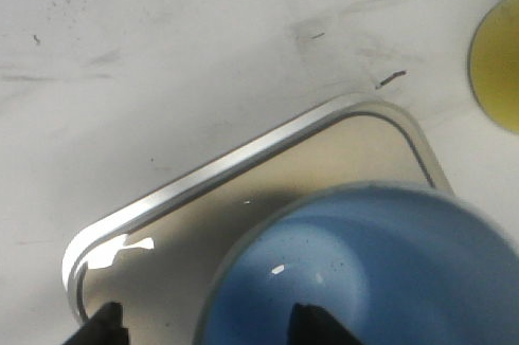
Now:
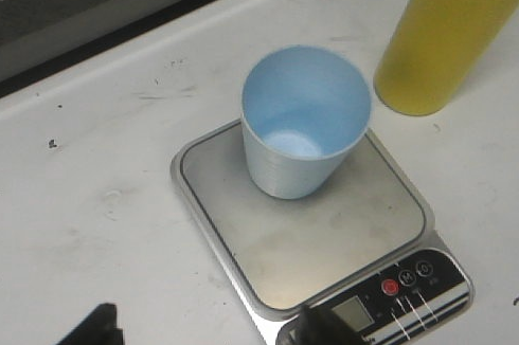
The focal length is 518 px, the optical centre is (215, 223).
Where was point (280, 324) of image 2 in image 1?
out of view
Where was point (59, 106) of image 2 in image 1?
out of view
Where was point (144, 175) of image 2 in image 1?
[20, 251]
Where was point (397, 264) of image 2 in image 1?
out of view
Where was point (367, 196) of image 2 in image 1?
out of view
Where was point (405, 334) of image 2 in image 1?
out of view
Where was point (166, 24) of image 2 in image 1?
out of view
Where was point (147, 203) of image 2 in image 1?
[28, 309]
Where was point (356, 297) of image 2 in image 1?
out of view
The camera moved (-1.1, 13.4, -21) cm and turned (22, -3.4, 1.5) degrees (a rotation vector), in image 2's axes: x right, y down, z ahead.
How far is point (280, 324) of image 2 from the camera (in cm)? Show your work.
Same point in image 1: out of view, so can't triangulate
Estimated depth ≈ 34.9 cm
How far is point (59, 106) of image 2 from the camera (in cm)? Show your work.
Same point in image 1: out of view, so can't triangulate
Estimated depth ≈ 43.4 cm
